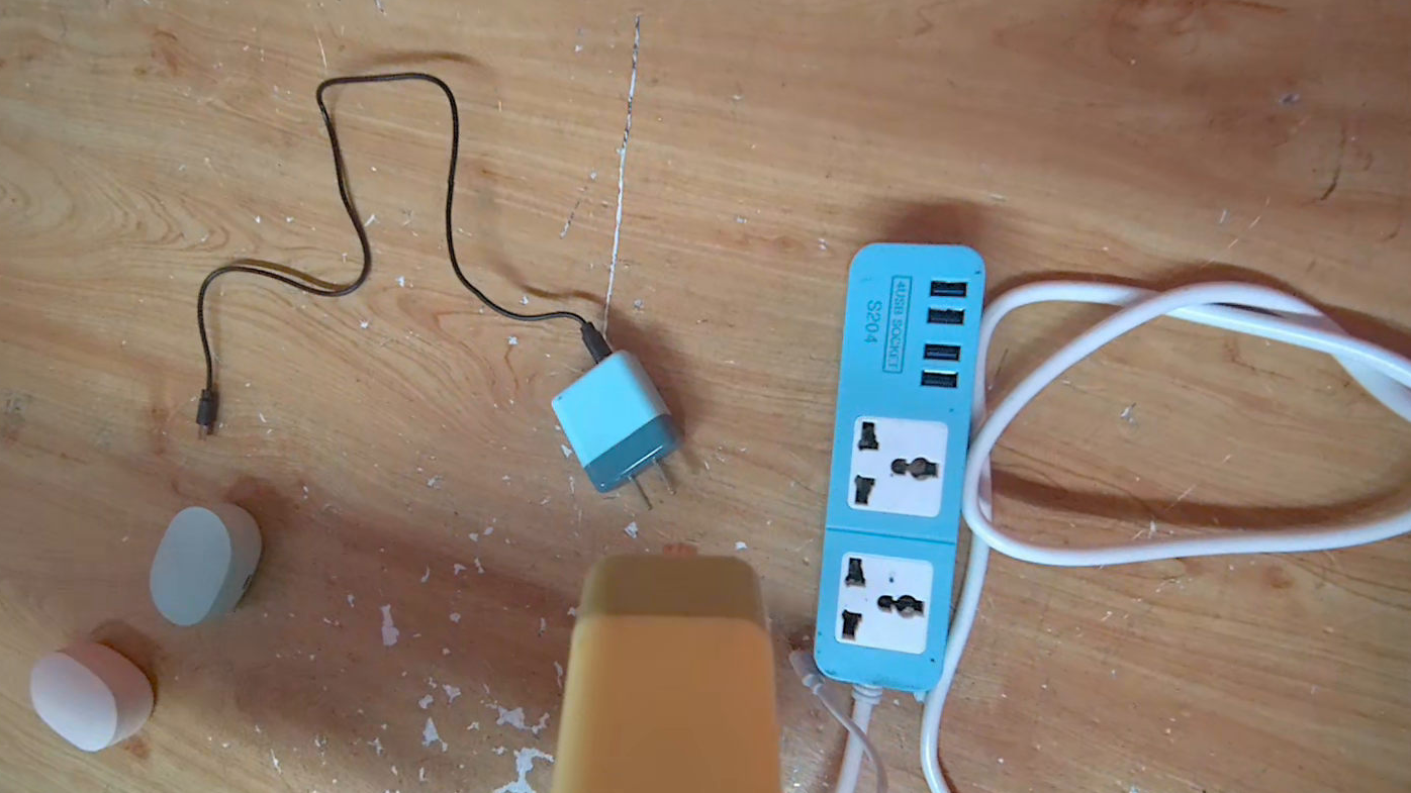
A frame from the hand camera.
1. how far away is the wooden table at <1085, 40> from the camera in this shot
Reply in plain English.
The distance from the camera to the wooden table at <1085, 40> is 26.8 centimeters.
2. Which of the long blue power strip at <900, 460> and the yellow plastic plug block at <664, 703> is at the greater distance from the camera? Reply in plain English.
Between the long blue power strip at <900, 460> and the yellow plastic plug block at <664, 703>, the object deeper in the scene is the long blue power strip.
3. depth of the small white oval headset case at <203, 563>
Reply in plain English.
Seen from the camera, the small white oval headset case at <203, 563> lies at a depth of 34.0 centimeters.
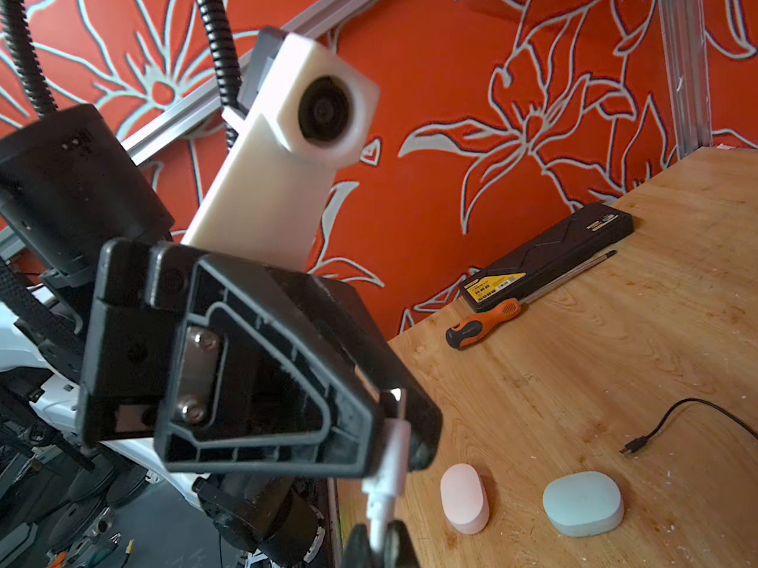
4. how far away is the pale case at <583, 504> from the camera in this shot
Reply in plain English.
The distance from the camera to the pale case at <583, 504> is 32.1 centimeters.
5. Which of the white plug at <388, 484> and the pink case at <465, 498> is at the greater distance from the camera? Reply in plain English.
Between the white plug at <388, 484> and the pink case at <465, 498>, the object deeper in the scene is the pink case.
